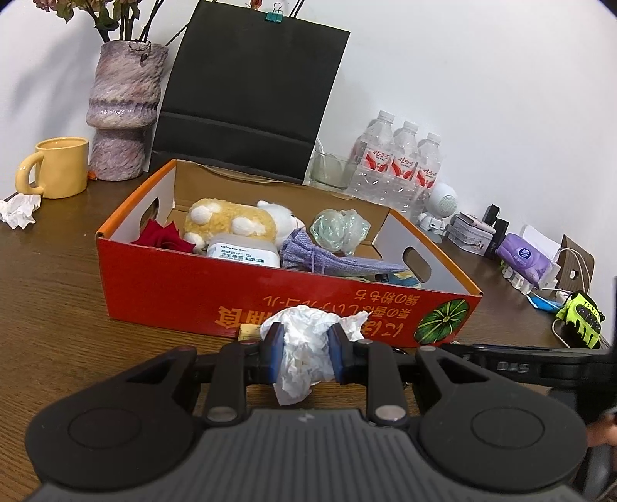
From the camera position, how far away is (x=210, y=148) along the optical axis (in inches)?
16.20

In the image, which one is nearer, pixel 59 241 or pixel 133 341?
pixel 133 341

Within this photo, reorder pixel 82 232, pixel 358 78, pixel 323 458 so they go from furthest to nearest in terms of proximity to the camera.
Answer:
1. pixel 358 78
2. pixel 82 232
3. pixel 323 458

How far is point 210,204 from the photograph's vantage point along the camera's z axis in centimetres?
28.4

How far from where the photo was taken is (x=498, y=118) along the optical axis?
22.41 inches

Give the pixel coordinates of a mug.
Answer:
(58, 166)

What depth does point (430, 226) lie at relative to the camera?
63.4 centimetres

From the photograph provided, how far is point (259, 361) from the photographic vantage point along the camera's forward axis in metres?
0.10

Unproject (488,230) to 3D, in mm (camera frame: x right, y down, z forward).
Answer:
(472, -73, 647)

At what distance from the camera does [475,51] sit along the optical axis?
1.544 feet

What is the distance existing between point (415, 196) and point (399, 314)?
1.449 feet

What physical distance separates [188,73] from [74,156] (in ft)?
0.69

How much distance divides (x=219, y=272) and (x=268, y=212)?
140mm

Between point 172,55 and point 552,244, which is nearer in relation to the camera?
point 172,55

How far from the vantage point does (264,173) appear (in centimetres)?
44.7

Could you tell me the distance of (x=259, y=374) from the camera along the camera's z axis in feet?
0.31

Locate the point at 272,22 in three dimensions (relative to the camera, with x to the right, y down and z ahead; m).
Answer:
(-0.055, -0.364, 0.333)

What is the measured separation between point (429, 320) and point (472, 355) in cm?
6.6
